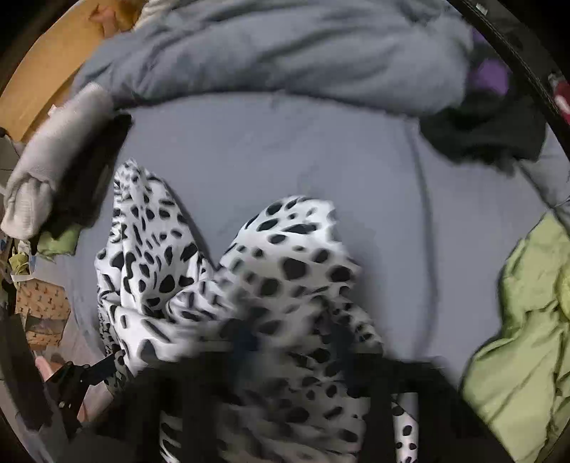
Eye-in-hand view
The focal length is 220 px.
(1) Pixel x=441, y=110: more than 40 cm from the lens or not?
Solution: No
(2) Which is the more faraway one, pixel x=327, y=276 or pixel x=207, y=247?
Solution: Pixel x=207, y=247
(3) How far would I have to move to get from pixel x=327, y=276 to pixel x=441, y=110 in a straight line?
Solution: 23.8 cm
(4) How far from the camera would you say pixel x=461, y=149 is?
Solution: 17.0 cm
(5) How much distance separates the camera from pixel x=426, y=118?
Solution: 18.5 cm
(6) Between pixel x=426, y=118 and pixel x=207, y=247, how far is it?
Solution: 28.1 cm
